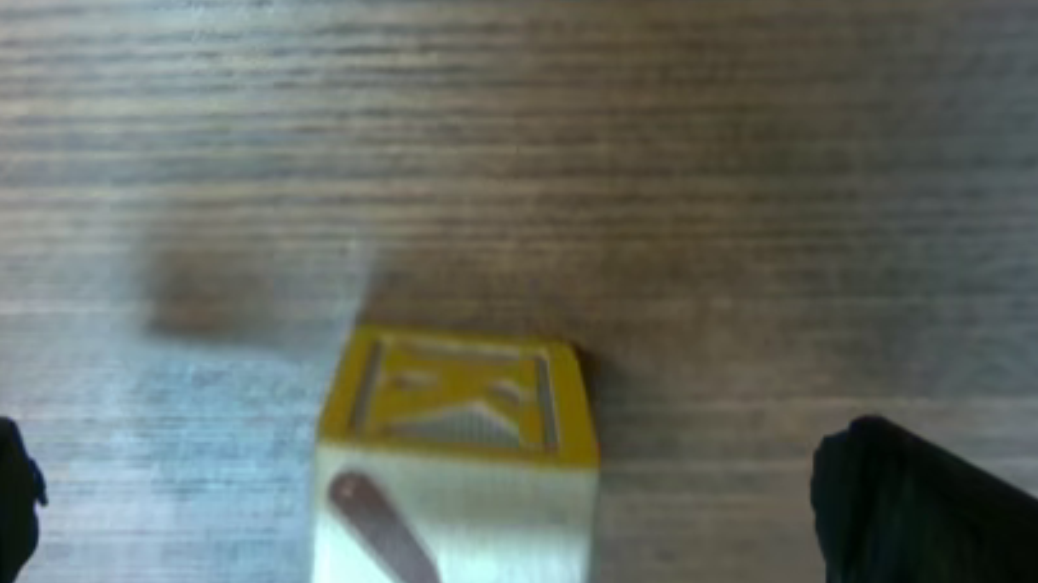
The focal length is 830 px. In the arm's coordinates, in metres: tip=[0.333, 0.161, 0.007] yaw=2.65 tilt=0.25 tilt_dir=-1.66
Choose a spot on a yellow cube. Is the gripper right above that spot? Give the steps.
Yellow cube: at (456, 435)
Spot straight below the gripper: (430, 461)
Offset right in the picture ≈ 0.004 m
Offset up in the picture ≈ 0.008 m
Picture right, in the arm's axes = (cos(yaw), sin(yaw)) = (cos(2.65), sin(2.65)) = (-0.882, 0.472)
Picture up, in the arm's axes = (-sin(yaw), cos(yaw)) = (-0.472, -0.882)
Move = offset right × picture right + offset up × picture up = 0.004 × (-0.882, 0.472) + 0.008 × (-0.472, -0.882) = (-0.007, -0.005) m
New position = tip + move = (0.333, 0.161) + (-0.007, -0.005) = (0.326, 0.156) m
Distance to move = √((-0.007)² + (-0.005)²) = 0.009 m
Lined up (within 0.02 m)? 0.009 < 0.02, so yes
